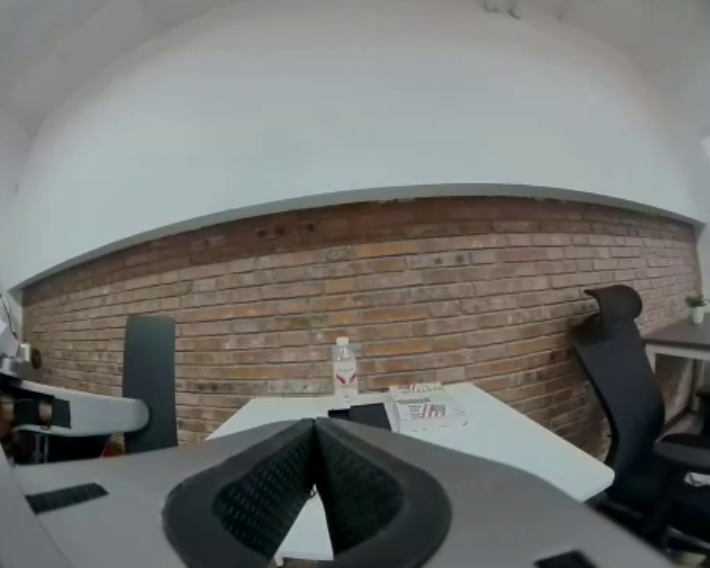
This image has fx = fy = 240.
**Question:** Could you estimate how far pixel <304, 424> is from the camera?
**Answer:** About 4 in.

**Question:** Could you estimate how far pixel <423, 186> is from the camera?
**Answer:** About 30 in.

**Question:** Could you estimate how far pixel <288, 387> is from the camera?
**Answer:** About 31 in.

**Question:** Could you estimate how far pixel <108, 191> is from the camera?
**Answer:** About 28 in.

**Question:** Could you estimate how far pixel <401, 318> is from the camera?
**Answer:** About 33 in.

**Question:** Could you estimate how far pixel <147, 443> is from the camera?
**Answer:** About 5 in.

